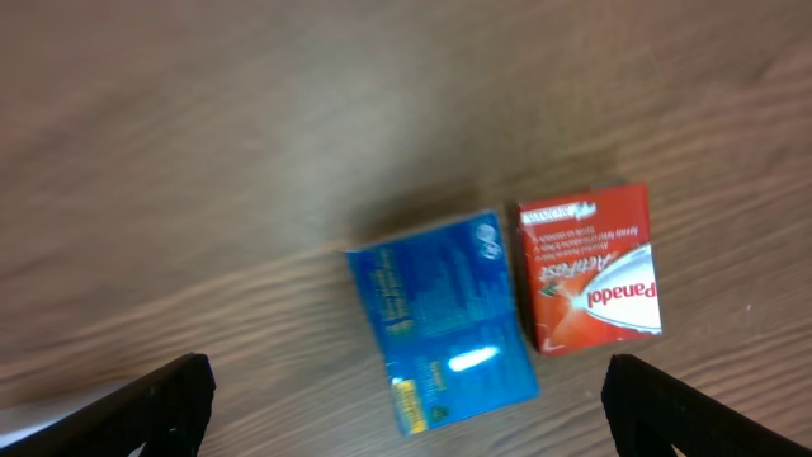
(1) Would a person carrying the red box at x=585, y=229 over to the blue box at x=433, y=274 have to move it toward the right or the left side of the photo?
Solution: left
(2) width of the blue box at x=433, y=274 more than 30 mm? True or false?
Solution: true
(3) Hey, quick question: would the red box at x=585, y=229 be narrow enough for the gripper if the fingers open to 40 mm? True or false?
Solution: false
